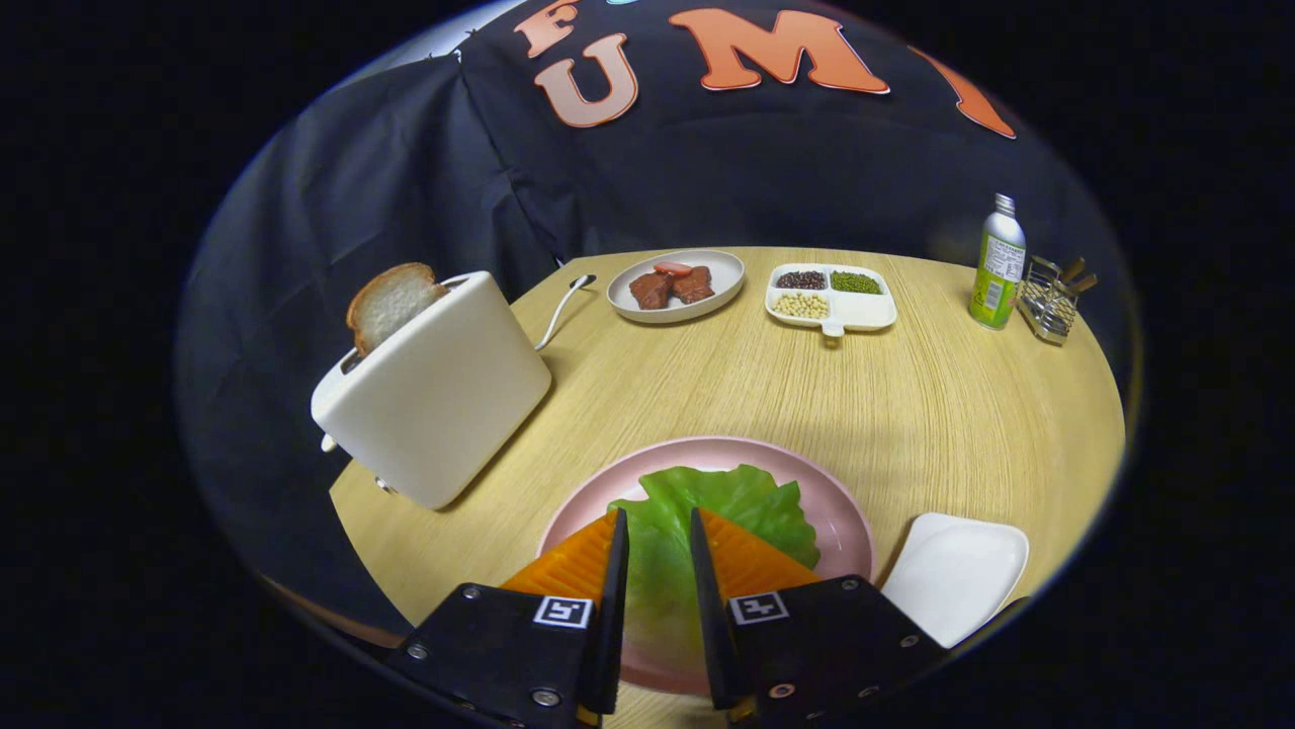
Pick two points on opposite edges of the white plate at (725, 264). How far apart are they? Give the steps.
True size ≈ 20.9 cm
Edges: (609, 301), (744, 272)
Apparent size = √((744 − 609)² + (301 − 272)²) = 138 px
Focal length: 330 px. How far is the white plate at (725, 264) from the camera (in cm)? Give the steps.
Depth = focal length × true size ÷ apparent size = 330 × 20.9 ÷ 138 = 50.0 cm
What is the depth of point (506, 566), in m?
0.205
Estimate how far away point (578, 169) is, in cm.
73.6
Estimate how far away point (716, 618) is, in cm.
6.3
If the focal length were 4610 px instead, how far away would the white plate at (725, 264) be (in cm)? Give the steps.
Depth = focal length × true size ÷ apparent size = 4610 × 20.9 ÷ 138 = 698.2 cm
